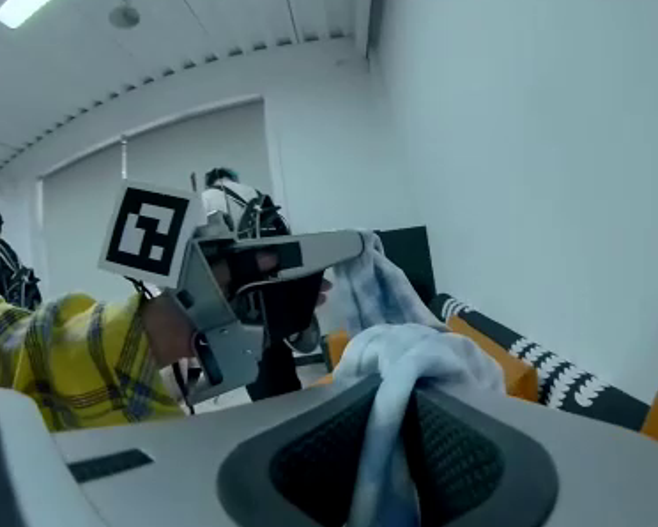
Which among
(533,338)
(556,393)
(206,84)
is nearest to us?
(556,393)

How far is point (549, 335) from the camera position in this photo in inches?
19.82

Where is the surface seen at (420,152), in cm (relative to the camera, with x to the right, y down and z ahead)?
(47.4, -60.3, 131.8)

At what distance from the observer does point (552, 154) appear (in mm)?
392

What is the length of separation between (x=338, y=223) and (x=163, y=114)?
2055mm

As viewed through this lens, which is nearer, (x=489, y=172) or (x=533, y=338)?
(x=533, y=338)

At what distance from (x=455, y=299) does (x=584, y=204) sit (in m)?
0.873

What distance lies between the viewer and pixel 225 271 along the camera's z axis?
21.1cm

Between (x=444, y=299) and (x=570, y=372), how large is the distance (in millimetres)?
820

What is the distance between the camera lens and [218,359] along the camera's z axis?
0.215 meters

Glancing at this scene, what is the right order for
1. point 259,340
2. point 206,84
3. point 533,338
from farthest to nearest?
point 206,84 > point 533,338 > point 259,340

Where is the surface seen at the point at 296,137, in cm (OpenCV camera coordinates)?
(-31.0, -106.5, 219.3)

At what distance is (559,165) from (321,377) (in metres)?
2.051

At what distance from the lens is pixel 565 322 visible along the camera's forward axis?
17.22 inches

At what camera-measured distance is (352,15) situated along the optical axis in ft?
5.761

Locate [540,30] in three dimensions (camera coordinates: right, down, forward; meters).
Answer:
(0.387, -0.467, 0.310)

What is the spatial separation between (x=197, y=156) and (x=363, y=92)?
1.650 metres

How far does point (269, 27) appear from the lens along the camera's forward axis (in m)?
1.843

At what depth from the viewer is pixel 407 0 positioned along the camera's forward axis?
96.7 cm

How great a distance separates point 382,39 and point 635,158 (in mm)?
2066

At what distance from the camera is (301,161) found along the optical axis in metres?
2.199

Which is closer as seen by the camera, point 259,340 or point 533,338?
point 259,340

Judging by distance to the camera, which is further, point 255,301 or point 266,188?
point 266,188
